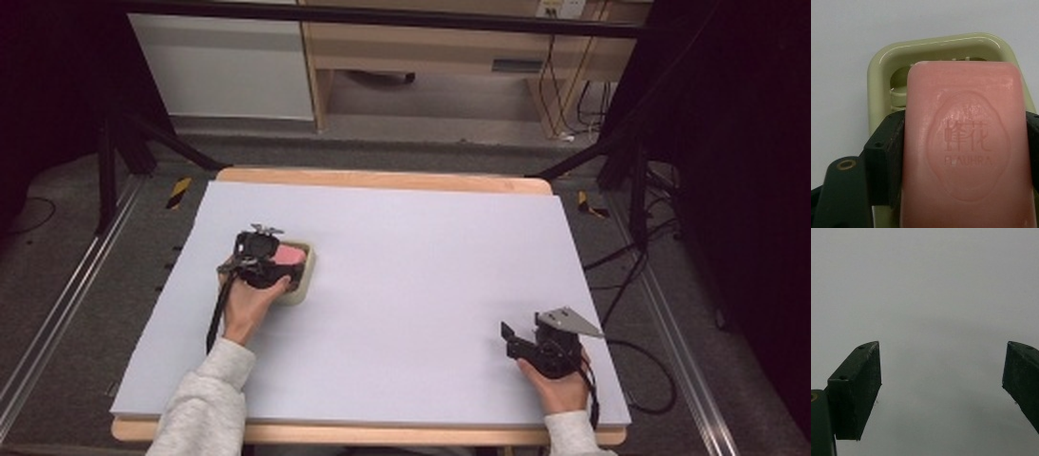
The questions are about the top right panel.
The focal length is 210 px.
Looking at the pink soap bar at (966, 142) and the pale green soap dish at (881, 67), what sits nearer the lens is the pink soap bar.
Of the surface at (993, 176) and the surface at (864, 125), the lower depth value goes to the surface at (993, 176).
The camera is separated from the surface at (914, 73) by 3.3 in.
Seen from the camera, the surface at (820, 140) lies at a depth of 5.3 in.
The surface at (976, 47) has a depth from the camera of 4.8 in.
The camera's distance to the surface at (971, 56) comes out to 5.0 in.
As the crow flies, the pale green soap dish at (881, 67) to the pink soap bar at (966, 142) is 2.7 in.
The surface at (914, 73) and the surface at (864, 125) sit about 2.7 in from each other.
